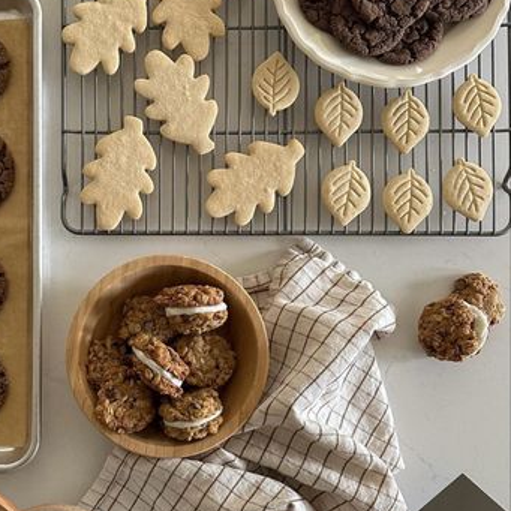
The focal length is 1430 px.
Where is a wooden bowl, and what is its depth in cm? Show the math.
Position in the image: (234, 330)
Edges: (86, 295), (258, 399)
Size in the image = √((258 − 86)² + (399 − 295)²) = 201 px
Real size ≈ 17.0 cm
Depth = focal length × real size / size in the image = 1430 × 17.0 / 201 = 120.9 cm
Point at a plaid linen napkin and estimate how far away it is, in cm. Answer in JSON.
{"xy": [270, 477], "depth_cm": 124.5}
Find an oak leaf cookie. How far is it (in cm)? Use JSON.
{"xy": [186, 5], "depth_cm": 126.3}
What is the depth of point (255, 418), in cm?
122.0
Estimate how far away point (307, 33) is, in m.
1.228
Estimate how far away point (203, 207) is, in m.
1.280
